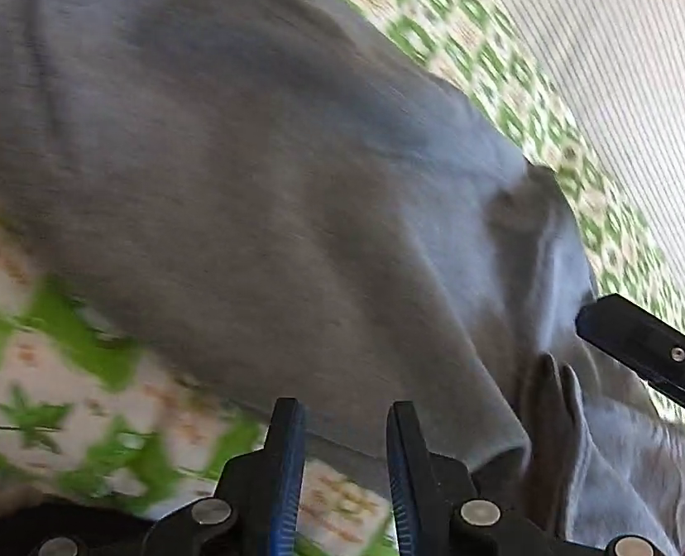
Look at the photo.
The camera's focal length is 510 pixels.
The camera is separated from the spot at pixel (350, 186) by 20.6 cm.
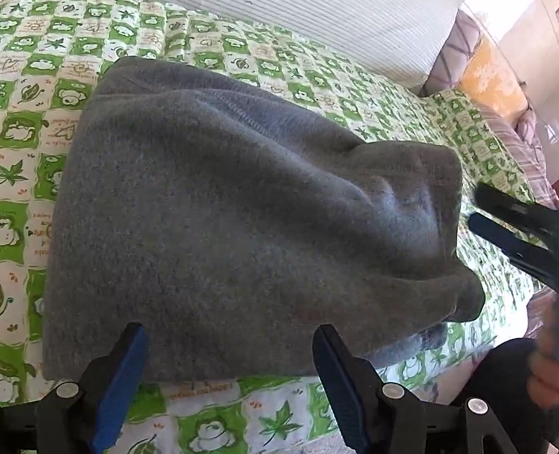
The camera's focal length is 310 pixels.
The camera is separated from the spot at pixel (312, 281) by 16.3 cm.
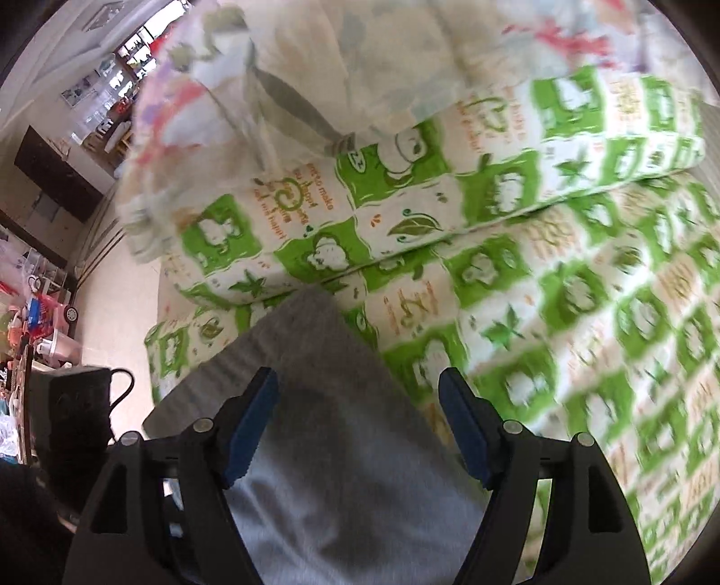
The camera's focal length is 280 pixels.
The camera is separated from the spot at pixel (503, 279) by 12.6 cm.
